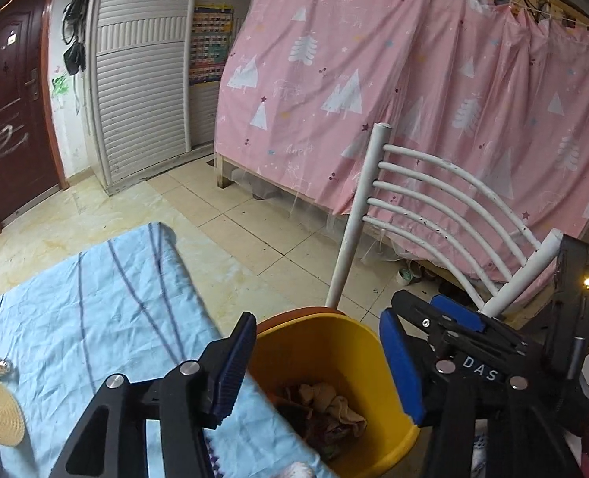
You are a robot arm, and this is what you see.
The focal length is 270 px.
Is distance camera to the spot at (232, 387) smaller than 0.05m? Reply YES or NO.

NO.

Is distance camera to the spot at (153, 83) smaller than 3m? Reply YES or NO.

YES.

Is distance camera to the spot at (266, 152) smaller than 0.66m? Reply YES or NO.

NO.

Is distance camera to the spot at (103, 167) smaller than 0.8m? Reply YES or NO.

NO.

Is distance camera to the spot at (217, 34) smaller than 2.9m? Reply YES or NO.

YES.

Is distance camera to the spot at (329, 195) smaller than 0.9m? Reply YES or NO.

NO.

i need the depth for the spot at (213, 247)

1.34m.

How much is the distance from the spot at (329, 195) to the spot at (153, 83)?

1.48m.

